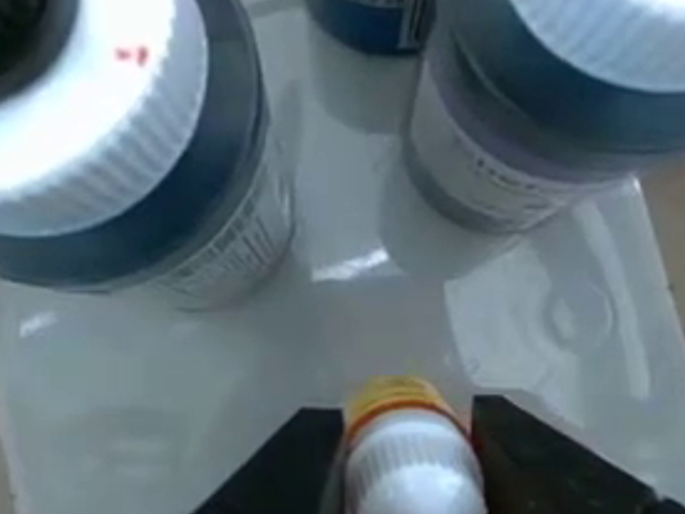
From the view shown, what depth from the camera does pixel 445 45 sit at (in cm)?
7.9

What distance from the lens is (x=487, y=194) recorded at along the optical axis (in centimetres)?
10.6

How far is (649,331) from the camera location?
146 mm

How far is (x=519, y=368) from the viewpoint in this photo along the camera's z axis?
145mm

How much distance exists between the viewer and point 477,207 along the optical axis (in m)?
0.12

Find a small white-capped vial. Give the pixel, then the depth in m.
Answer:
[415, 490], 0.083 m

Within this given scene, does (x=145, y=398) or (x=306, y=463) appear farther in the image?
(x=145, y=398)

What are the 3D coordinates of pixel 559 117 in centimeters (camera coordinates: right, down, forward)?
(1.8, -1.2, 6.9)

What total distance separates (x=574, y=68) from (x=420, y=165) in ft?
0.21

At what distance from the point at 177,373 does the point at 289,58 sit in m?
0.06

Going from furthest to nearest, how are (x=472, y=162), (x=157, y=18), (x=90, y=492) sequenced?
(x=90, y=492) → (x=472, y=162) → (x=157, y=18)

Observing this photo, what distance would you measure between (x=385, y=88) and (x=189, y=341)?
0.06 metres

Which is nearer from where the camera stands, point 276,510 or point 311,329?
point 276,510

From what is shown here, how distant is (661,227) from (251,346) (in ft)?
0.25

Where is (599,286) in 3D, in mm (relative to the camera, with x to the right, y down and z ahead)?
(47, 6, 147)

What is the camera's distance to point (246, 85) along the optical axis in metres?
0.07

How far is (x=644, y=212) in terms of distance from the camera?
0.485ft

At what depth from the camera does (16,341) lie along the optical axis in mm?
146
